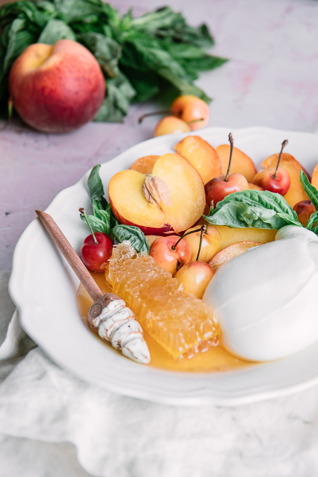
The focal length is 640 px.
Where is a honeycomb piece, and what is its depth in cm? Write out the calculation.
Pixel: (160, 301)
Endpoints: (112, 254), (201, 342)
Apparent size = sqrt((201 - 112)**2 + (342 - 254)**2) = 125 px
Physical size ~ 7.8 cm
Distance from the camera = focal length * physical size / apparent size = 640 * 7.8 / 125 = 39.9 cm
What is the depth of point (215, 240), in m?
0.454
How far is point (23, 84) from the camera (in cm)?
57.4
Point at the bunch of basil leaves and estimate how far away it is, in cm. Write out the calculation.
Pixel: (108, 217)
Endpoints: (87, 179), (146, 253)
Apparent size = sqrt((146 - 87)**2 + (253 - 179)**2) = 95 px
Physical size ~ 6.8 cm
Distance from the camera = focal length * physical size / apparent size = 640 * 6.8 / 95 = 45.8 cm
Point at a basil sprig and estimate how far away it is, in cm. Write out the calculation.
Pixel: (253, 211)
Endpoints: (204, 215), (296, 214)
Apparent size = sqrt((296 - 204)**2 + (215 - 214)**2) = 92 px
Physical size ~ 6.5 cm
Distance from the camera = focal length * physical size / apparent size = 640 * 6.5 / 92 = 45.2 cm
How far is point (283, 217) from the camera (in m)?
0.446
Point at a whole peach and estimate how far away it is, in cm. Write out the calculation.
Pixel: (57, 86)
Endpoints: (9, 81), (104, 91)
Apparent size = sqrt((104 - 9)**2 + (91 - 81)**2) = 96 px
Physical size ~ 8.6 cm
Distance from the camera = focal length * physical size / apparent size = 640 * 8.6 / 96 = 57.3 cm
